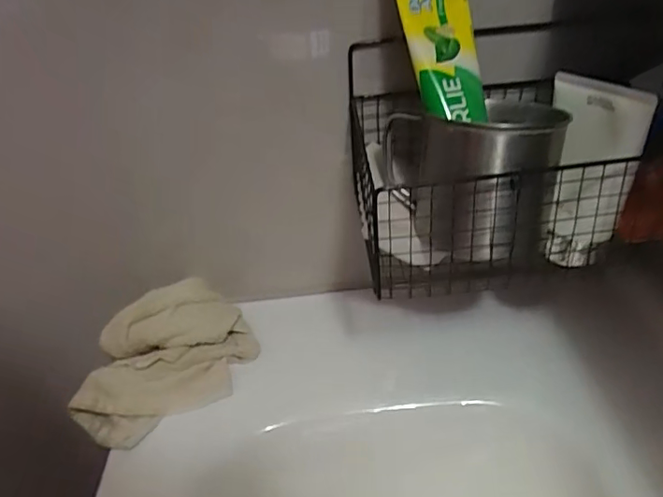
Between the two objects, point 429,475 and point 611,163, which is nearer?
point 611,163

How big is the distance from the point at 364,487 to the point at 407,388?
8.4 cm

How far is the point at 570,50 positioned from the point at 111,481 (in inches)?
19.58

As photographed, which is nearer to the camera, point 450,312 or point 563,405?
point 563,405

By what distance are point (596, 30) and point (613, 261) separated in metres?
0.19

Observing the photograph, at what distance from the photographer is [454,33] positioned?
37.5 cm

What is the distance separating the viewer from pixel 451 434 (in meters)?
0.44

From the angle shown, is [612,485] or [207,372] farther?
[207,372]

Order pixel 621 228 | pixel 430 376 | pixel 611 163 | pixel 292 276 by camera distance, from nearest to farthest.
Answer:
pixel 611 163
pixel 621 228
pixel 430 376
pixel 292 276

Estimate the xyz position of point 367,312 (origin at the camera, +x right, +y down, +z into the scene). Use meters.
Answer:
(0.034, 0.061, 0.528)

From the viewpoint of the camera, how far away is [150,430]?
0.43 metres

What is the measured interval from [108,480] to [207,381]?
0.10 meters

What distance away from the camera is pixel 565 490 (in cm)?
41.3

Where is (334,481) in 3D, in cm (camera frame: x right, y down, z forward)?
(0.2, 18.5, 43.7)

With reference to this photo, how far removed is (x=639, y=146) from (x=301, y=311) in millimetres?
325

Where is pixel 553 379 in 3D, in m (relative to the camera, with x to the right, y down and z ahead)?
(0.175, 0.104, 0.434)

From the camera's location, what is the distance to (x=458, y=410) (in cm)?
44.3

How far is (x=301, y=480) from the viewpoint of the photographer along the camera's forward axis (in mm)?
437

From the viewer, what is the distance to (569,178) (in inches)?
12.95

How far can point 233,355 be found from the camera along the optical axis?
1.573ft

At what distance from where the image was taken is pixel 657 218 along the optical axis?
38.9 centimetres

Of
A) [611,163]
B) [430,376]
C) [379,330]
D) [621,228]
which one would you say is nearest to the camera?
[611,163]

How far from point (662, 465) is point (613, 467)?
0.104ft
